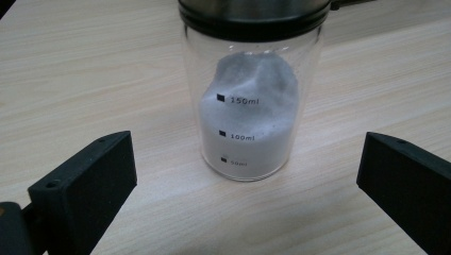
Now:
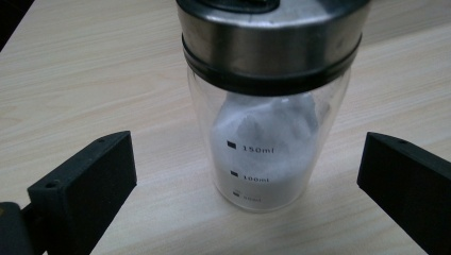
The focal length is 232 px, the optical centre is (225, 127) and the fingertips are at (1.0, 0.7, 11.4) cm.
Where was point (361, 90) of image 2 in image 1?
[337, 79]
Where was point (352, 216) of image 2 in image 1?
[331, 182]
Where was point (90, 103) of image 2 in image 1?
[79, 89]
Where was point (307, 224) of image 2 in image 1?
[290, 190]
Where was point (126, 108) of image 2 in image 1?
[115, 93]
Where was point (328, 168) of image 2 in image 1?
[308, 143]
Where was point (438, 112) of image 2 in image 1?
[405, 97]
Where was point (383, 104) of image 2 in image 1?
[357, 90]
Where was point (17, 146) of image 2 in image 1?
[1, 127]
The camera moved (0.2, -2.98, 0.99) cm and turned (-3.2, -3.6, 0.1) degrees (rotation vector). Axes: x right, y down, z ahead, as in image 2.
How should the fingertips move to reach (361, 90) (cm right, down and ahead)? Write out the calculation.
In image 1: (337, 79)
Lens distortion: small
Corrected for the turn = (337, 79) rotated by (3.2, 3.6, -0.1) degrees = (357, 63)
Parallax in y = 63 - 90 = -27 px
Pixels from centre = 63 - 127 = -64 px
Depth = (focal length * move down - pixels from centre * move ahead) / parallax = (232 * (-2.98) - (-64) * 0.99) / (-27) = (-691.36 - (-63.36)) / (-27) = -628 / (-27) = 23.3 cm
Right of the camera = (x - centre x) * depth / focal length = (361 - 225) * 23.3 / 232 = 13.7 cm
Down from the camera = (y - centre y) * depth / focal length = (90 - 127) * 23.3 / 232 = -3.7 cm
From the fingertips = (right, down, depth) - fingertips = (13.7, -3.7, 23.3) - (1.0, 0.7, 11.4) = (12.7, -4.4, 11.9) cm
Between the fingers? no
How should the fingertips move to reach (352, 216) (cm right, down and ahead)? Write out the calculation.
In image 1: (331, 182)
Lens distortion: small
Corrected for the turn = (331, 182) rotated by (3.2, 3.6, -0.1) degrees = (348, 170)
Parallax in y = 170 - 216 = -46 px
Pixels from centre = 170 - 127 = 43 px
Depth = (focal length * move down - pixels from centre * move ahead) / parallax = (232 * (-2.98) - 43 * 0.99) / (-46) = (-691.36 - 42.57) / (-46) = -733.93 / (-46) = 16.0 cm
Right of the camera ≈ 8.9 cm
Down from the camera ≈ 6.2 cm
From the fingertips = (right, down, depth) - fingertips = (8.9, 6.2, 16.0) - (1.0, 0.7, 11.4) = (7.9, 5.5, 4.6) cm
Between the fingers? no
